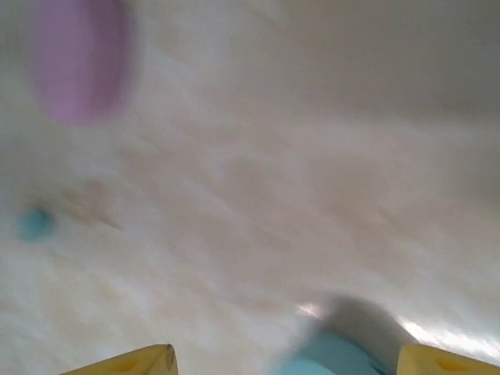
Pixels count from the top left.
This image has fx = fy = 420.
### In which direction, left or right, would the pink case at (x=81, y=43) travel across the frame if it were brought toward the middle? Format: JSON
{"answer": "right"}

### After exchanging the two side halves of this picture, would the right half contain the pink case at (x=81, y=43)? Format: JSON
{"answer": "yes"}

